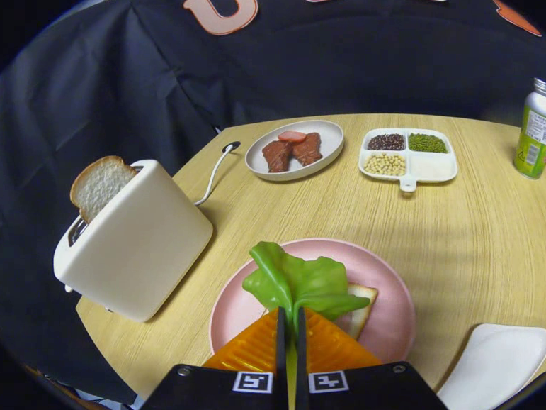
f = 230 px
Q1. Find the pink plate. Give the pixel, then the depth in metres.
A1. <392, 292>, 0.184 m

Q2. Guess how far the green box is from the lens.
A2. This photo doesn't show any green box.

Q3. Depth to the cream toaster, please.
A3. The distance from the camera to the cream toaster is 0.249 m.

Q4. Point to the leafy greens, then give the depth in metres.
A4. <297, 281>, 0.154 m

